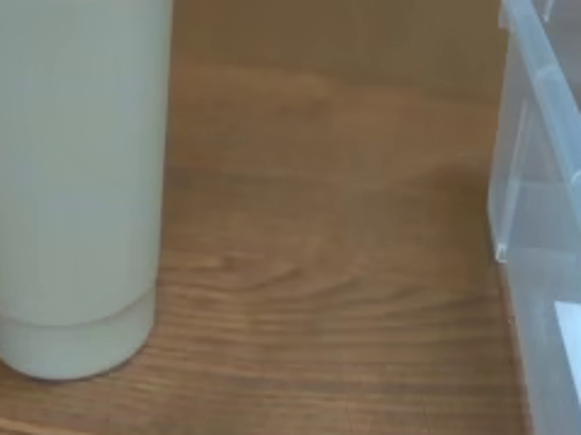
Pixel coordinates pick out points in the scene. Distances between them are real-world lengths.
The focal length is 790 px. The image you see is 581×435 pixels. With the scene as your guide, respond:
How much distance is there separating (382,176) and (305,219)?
0.07 meters

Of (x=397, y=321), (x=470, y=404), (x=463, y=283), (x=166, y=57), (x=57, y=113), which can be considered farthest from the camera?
(x=463, y=283)

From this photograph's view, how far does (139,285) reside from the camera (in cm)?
32.6

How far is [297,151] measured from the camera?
509mm

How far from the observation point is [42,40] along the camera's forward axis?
238 millimetres

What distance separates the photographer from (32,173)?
0.882 ft

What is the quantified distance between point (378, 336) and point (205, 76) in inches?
11.85

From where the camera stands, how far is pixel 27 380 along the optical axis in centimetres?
33.2

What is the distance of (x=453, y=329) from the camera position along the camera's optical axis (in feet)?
1.23

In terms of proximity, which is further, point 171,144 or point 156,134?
point 171,144

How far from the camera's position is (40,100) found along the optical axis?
0.824 feet

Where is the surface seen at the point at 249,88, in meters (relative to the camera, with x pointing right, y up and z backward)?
(-0.030, 0.096, -0.587)

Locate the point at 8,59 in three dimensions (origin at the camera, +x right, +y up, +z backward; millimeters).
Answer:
(-84, 48, -241)

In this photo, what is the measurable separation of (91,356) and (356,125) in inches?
11.08

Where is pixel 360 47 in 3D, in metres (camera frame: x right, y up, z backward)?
(0.055, 0.131, -0.599)

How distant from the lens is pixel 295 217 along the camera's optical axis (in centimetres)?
44.6

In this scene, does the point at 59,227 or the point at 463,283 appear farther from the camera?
the point at 463,283

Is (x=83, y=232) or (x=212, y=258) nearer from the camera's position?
(x=83, y=232)

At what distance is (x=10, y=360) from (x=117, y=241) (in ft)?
0.25

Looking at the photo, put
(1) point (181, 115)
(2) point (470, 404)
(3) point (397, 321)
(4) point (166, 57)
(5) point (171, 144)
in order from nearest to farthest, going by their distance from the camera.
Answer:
(4) point (166, 57) → (2) point (470, 404) → (3) point (397, 321) → (5) point (171, 144) → (1) point (181, 115)

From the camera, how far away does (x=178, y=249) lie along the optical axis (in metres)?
0.41

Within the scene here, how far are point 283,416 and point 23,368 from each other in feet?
0.35

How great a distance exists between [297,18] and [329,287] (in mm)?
273
